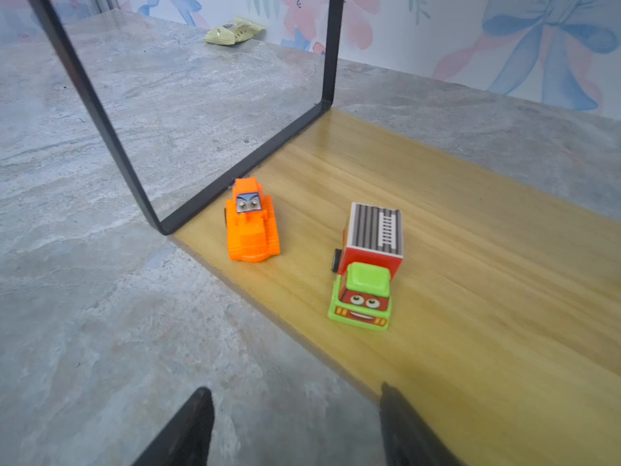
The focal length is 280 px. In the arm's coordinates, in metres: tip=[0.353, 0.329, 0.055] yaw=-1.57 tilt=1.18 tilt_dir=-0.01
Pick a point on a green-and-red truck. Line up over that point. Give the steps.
Green-and-red truck: pixel (366, 272)
Where the gripper would land: (290, 426)
Offset right in the image ≈ 0.034 m
Offset up in the image ≈ 0.050 m
Image right, in the arm's axes = (cos(yaw), sin(yaw)) = (cos(-1.57), sin(-1.57)) = (0.001, -1.000)
Image up, in the arm's axes = (-sin(yaw), cos(yaw)) = (1.000, 0.001)
Move = offset right * image right + offset up * image up = 0.034 * (0.001, -1.000) + 0.050 * (1.000, 0.001) = (0.050, -0.034) m
Target = tip + move = (0.353, 0.329) + (0.050, -0.034) = (0.403, 0.295) m
Length of the move = sqrt(0.050^2 + (-0.034)^2) = 0.060 m
Already lined up (within 0.02 m)? 0.060 >= 0.02, so no
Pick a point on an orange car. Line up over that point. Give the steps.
Orange car: pixel (250, 221)
Where the gripper would land: (290, 426)
Offset right in the image ≈ -0.023 m
Offset up in the image ≈ 0.085 m
Image right, in the arm's axes = (cos(yaw), sin(yaw)) = (cos(-1.57), sin(-1.57)) = (0.001, -1.000)
Image up, in the arm's axes = (-sin(yaw), cos(yaw)) = (1.000, 0.001)
Move = offset right * image right + offset up * image up = -0.023 * (0.001, -1.000) + 0.085 * (1.000, 0.001) = (0.085, 0.023) m
Target = tip + move = (0.353, 0.329) + (0.085, 0.023) = (0.438, 0.352) m
Length of the move = sqrt(0.085^2 + 0.023^2) = 0.088 m
Already lined up (within 0.02 m)? 0.088 >= 0.02, so no
